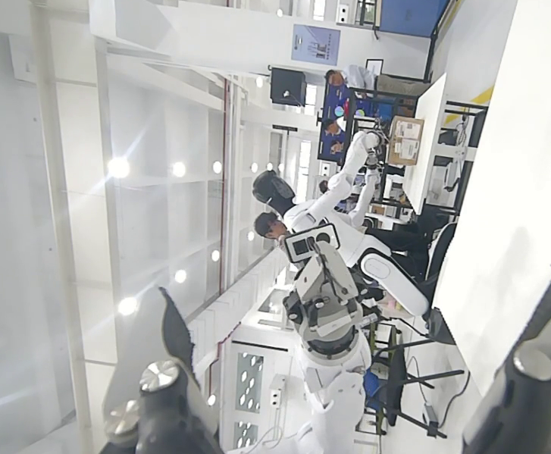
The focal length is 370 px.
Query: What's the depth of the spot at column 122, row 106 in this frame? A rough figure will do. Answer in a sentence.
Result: The range from the camera to the spot at column 122, row 106 is 4.2 m.
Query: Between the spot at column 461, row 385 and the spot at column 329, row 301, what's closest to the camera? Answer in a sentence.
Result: Between the spot at column 461, row 385 and the spot at column 329, row 301, the one closer to the camera is the spot at column 329, row 301.
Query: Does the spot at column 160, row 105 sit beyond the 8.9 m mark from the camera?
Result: No
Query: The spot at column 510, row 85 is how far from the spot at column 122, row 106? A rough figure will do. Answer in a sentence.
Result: The vector from the spot at column 122, row 106 to the spot at column 510, row 85 has a length of 4.3 m.
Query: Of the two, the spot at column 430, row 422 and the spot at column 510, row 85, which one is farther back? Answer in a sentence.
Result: Out of the spot at column 430, row 422 and the spot at column 510, row 85, the one further from the camera is the spot at column 430, row 422.
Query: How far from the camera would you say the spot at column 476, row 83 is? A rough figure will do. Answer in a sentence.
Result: Looking through the camera, the spot at column 476, row 83 is about 2.7 m away.
